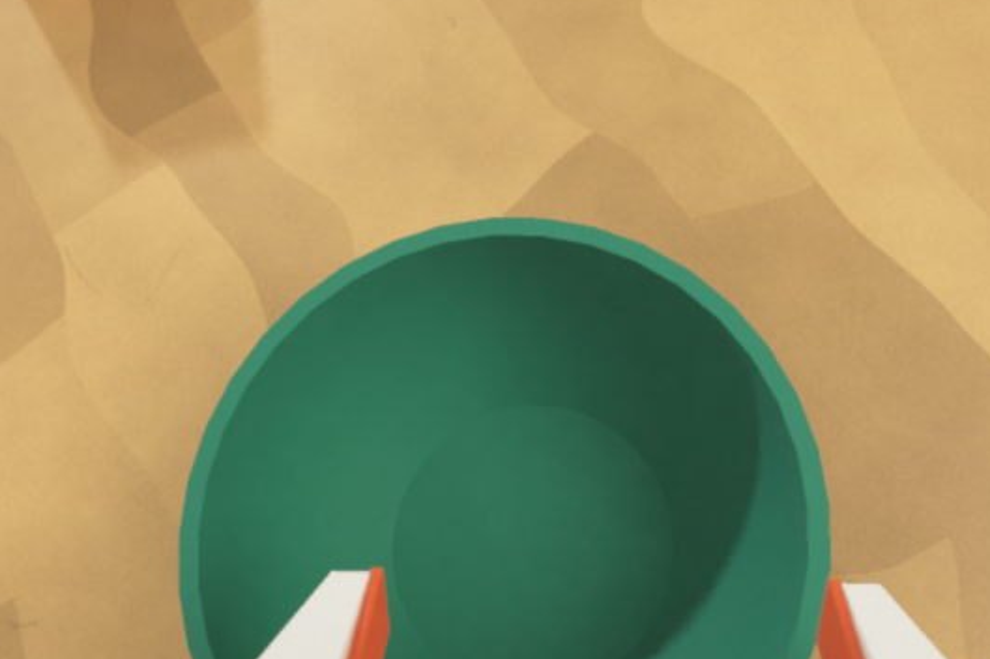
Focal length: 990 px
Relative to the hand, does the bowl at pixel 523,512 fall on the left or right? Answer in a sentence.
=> Relative to the end effector, the bowl at pixel 523,512 falls on the left.
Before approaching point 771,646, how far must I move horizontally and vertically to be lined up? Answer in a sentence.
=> To line the gripper up with point 771,646, it should move 2.4 cm right and 2.0 cm down.
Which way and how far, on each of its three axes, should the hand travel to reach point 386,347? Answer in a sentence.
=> Getting the fingertips onto point 386,347 requires moving 3.6 cm left, 0.2 cm up and 5.8 cm forward.
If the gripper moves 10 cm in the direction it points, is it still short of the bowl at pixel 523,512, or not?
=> no
